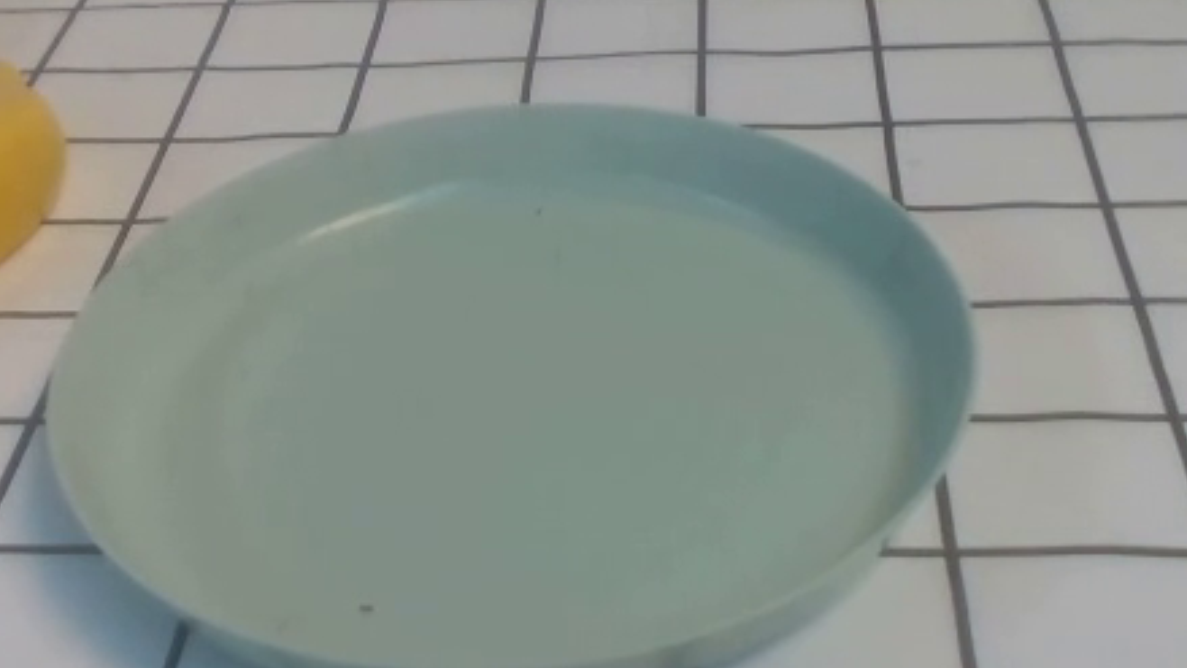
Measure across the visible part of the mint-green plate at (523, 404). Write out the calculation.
Real size ~ 19.5 cm
Edges: (50, 407), (966, 407)
Size in the image = 966 - 50 = 916 px
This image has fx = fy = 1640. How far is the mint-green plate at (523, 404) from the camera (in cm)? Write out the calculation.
Distance from the camera = focal length * real size / size in the image = 1640 * 19.5 / 916 = 34.9 cm
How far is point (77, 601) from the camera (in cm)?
33.9
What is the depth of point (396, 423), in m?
0.368
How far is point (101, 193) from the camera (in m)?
0.458
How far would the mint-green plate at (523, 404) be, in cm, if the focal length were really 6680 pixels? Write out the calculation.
Distance from the camera = focal length * real size / size in the image = 6680 * 19.5 / 916 = 142.2 cm
